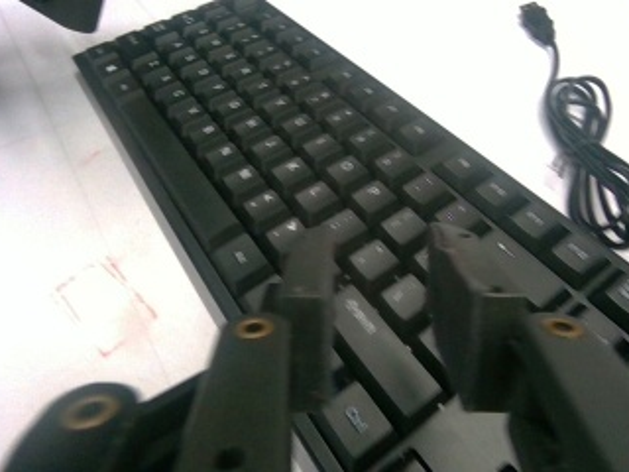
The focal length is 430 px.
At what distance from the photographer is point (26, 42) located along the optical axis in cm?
31.4

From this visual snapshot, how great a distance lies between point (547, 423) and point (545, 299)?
0.088 meters

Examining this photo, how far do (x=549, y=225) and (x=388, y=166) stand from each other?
68mm

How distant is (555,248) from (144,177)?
0.578ft

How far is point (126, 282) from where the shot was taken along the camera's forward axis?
183mm

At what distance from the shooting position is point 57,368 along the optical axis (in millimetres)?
162

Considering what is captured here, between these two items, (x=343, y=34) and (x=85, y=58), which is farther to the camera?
(x=343, y=34)

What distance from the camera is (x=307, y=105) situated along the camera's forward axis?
212mm

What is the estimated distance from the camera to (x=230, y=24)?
0.884 feet

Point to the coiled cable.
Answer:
[596,168]

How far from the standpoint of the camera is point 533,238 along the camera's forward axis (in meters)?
0.152

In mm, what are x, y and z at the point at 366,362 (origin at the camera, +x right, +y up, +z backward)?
(16, -40, -133)

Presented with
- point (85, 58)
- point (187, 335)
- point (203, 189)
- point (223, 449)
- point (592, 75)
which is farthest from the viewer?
point (85, 58)

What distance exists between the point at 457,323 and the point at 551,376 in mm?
24

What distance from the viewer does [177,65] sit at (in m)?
0.246

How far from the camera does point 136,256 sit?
191mm

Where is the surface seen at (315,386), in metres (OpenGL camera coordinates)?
(0.000, -0.027, -0.076)

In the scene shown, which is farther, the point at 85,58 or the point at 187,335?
the point at 85,58

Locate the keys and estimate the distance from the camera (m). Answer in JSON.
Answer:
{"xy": [270, 148], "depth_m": 0.195}
